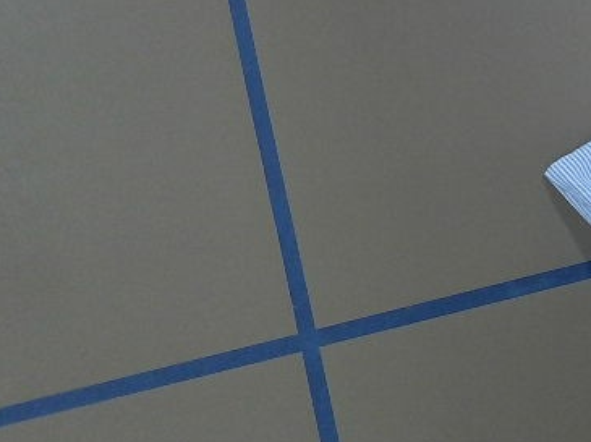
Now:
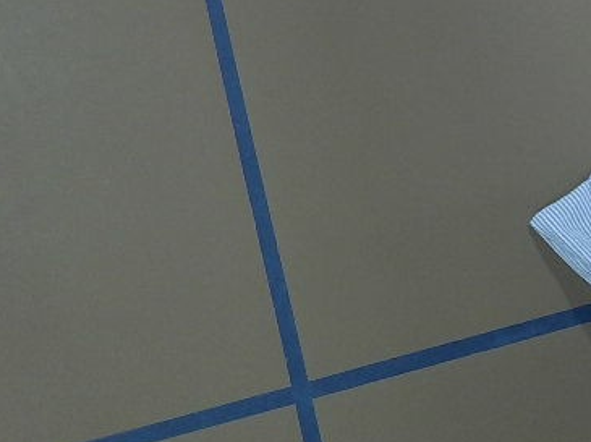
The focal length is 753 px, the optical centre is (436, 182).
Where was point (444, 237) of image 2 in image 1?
[456, 186]
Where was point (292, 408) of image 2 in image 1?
[298, 357]
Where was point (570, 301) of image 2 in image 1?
[584, 255]
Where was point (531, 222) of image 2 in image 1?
[546, 173]
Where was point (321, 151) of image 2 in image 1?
[332, 96]
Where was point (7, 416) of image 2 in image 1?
[6, 359]
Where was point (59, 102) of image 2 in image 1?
[62, 40]
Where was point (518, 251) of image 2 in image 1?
[532, 202]
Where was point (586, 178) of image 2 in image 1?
out of view
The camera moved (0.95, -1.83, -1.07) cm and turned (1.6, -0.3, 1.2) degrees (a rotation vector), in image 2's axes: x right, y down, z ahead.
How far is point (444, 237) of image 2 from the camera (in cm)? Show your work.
In image 1: (456, 186)
Lens distortion: small
With the camera's turn undone = (456, 186) rotated by (-1.6, 0.3, -1.2) degrees = (460, 207)
Parallax in y = 207 - 237 = -30 px
Pixels from centre = 207 - 182 = 25 px
Depth = (focal length · move down - pixels from centre · move ahead) / parallax = (753 · (-1.83) - 25 · (-1.07)) / (-30) = (-1377.99 - (-26.75)) / (-30) = -1351.24 / (-30) = 45.0 cm
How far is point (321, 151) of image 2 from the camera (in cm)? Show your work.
In image 1: (332, 96)
Lens distortion: small
With the camera's turn undone = (332, 96) rotated by (-1.6, 0.3, -1.2) degrees = (335, 119)
Parallax in y = 119 - 151 = -32 px
Pixels from centre = 119 - 182 = -63 px
Depth = (focal length · move down - pixels from centre · move ahead) / parallax = (753 · (-1.83) - (-63) · (-1.07)) / (-32) = (-1377.99 - 67.41) / (-32) = -1445.4 / (-32) = 45.2 cm
